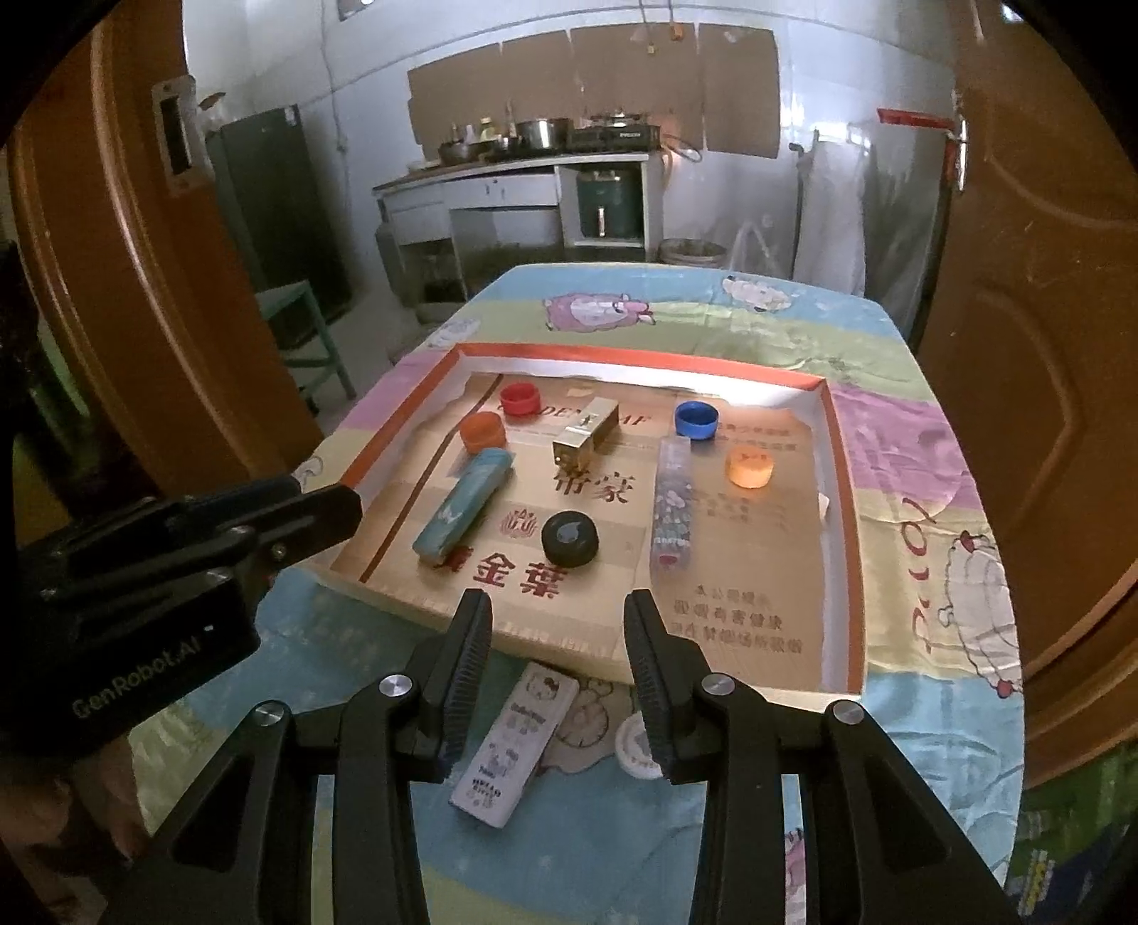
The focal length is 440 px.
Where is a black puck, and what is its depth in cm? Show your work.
Pixel: (570, 541)
Opposite edges: (563, 511), (576, 566)
Size in the image = √((576 - 563)² + (566 - 511)²) = 57 px
Actual size ≈ 3.0 cm
Distance from the camera = focal length · actual size / size in the image = 440 · 3.0 / 57 = 23.2 cm
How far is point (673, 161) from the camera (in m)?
1.472
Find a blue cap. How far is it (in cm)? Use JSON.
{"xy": [697, 422], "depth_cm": 28.7}
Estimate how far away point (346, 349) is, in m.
1.986
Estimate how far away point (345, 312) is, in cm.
239.5
